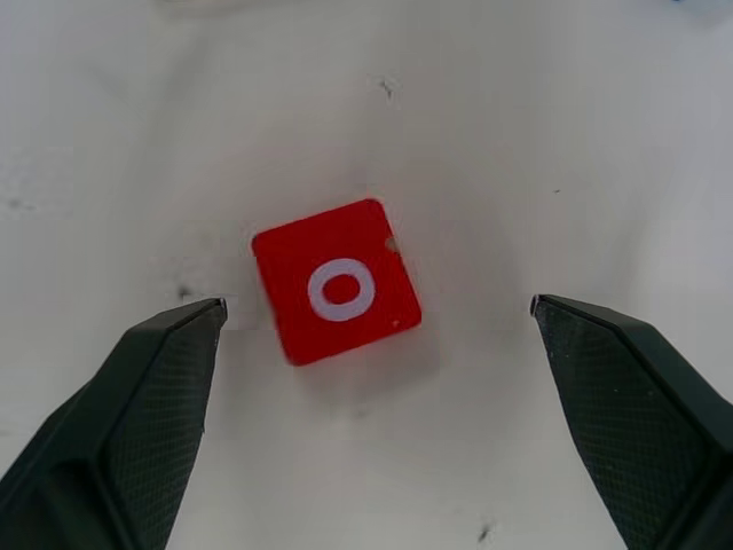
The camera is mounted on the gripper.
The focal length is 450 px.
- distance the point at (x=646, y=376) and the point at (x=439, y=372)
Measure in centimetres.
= 5.1
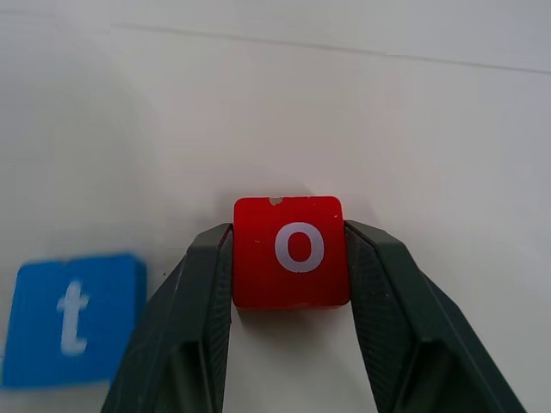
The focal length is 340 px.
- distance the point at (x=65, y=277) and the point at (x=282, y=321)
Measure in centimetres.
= 6.5
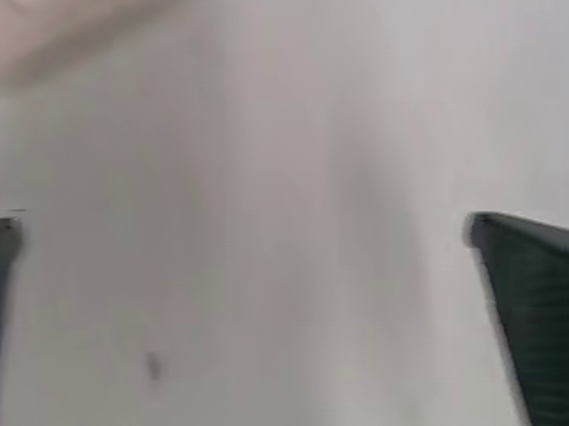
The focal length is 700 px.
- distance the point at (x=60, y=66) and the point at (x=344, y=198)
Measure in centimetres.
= 7.9
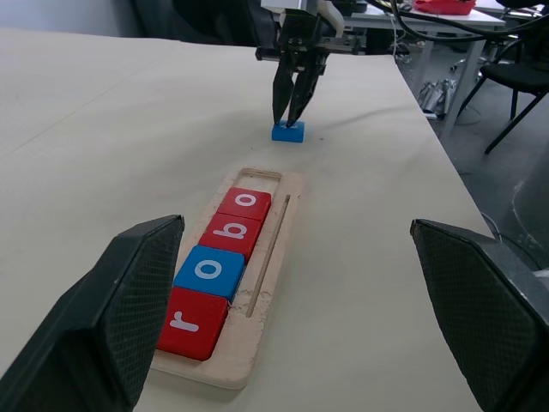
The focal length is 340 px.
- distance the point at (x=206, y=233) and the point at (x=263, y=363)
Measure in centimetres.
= 8.2
